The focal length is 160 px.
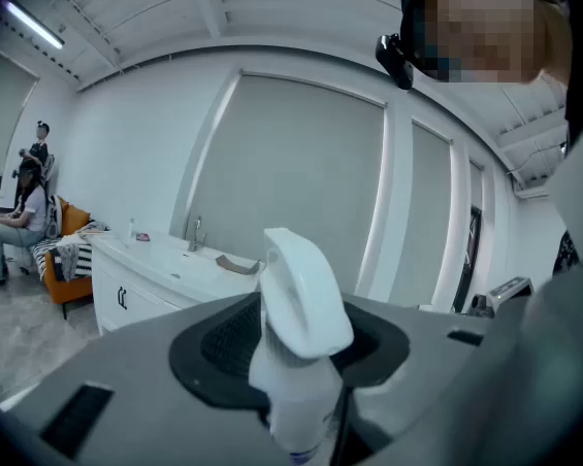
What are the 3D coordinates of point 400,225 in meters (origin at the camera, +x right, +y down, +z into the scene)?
(0.894, -0.051, 1.123)

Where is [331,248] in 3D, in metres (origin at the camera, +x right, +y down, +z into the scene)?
(0.335, 0.136, 1.277)

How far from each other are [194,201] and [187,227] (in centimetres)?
23.5

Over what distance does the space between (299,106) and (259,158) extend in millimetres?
656

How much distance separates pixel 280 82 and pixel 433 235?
2.262 meters

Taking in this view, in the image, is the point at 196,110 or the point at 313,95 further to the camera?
the point at 313,95

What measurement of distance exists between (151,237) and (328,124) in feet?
5.805

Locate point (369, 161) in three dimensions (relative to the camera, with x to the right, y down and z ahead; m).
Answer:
(0.724, -0.650, 1.252)

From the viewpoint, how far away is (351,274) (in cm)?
129.9

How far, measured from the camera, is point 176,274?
2.666 ft

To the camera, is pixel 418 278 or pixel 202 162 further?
pixel 418 278

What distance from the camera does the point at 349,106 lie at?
1213mm

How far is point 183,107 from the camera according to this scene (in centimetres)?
96.3

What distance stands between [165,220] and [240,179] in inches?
27.20

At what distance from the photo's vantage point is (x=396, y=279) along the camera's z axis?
4.332ft

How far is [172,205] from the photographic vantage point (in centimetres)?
101.5

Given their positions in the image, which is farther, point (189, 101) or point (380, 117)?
point (380, 117)

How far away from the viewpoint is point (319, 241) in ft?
4.160

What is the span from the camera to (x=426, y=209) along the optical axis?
1.305m

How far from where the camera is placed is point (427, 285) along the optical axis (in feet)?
4.432

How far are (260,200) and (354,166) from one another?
873 mm
